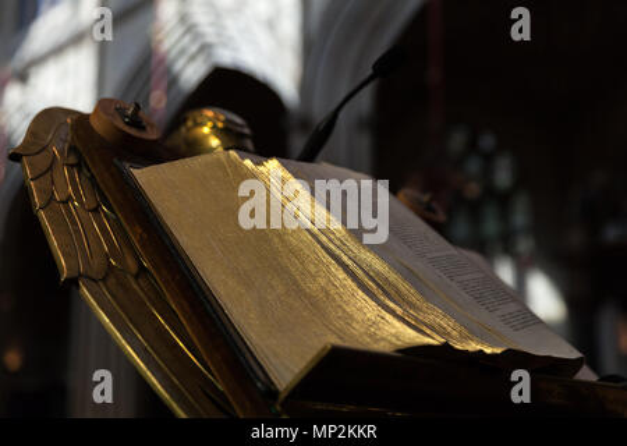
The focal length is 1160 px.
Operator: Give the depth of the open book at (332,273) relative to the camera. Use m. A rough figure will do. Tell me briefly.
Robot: Roughly 1.1 m from the viewpoint.
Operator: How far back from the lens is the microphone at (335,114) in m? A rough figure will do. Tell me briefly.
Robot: About 1.5 m.
